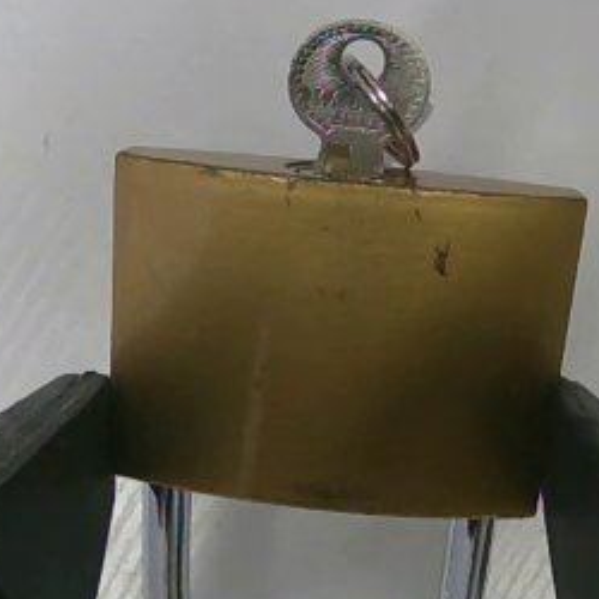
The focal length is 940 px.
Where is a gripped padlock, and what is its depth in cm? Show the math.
Position in the image: (339, 324)
Endpoints: (110, 374), (556, 387)
Span in pixels = sqrt((556 - 110)**2 + (387 - 374)**2) = 446 px
Real span ~ 6.5 cm
Distance = focal length * real span / span in pixels = 940 * 6.5 / 446 = 13.7 cm
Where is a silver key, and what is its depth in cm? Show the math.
Position in the image: (365, 116)
Endpoints: (291, 98), (430, 98)
Span in pixels = 430 - 291 = 139 px
Real span ~ 2.2 cm
Distance = focal length * real span / span in pixels = 940 * 2.2 / 139 = 14.9 cm
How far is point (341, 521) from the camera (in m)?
0.23
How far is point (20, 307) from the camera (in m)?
0.23
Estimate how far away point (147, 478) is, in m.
0.14
